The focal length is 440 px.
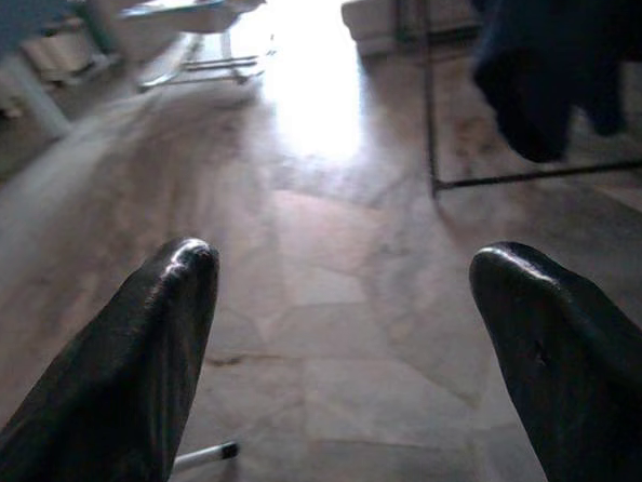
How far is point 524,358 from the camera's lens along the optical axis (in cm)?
8.0

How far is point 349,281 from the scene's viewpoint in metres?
0.924

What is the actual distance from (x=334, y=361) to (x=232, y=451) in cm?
23.3

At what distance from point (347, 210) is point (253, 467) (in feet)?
1.933

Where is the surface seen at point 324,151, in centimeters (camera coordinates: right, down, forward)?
(1.2, -25.2, 123.7)

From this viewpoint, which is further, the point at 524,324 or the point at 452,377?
the point at 452,377

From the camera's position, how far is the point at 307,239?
3.364 ft

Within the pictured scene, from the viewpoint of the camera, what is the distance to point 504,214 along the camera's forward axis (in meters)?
0.952

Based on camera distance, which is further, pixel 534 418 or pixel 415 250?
pixel 415 250

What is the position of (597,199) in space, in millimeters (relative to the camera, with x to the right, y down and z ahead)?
(590, -89, 923)

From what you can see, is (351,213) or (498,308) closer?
(498,308)

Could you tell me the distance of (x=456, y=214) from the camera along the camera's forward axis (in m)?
0.983

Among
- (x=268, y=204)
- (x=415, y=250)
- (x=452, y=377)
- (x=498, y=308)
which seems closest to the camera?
(x=498, y=308)

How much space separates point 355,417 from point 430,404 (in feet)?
0.431

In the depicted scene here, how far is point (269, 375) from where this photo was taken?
32.58 inches

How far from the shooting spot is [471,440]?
0.693 metres

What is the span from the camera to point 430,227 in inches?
38.31

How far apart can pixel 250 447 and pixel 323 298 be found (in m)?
0.310

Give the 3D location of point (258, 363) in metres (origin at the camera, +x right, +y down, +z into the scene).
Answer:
(-0.119, 0.237, 0.846)

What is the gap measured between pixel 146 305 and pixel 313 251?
3.048 ft

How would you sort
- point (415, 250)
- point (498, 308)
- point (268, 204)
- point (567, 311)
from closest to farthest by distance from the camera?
point (567, 311) → point (498, 308) → point (415, 250) → point (268, 204)

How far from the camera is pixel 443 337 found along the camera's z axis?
0.812 m

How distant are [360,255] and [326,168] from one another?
0.329m
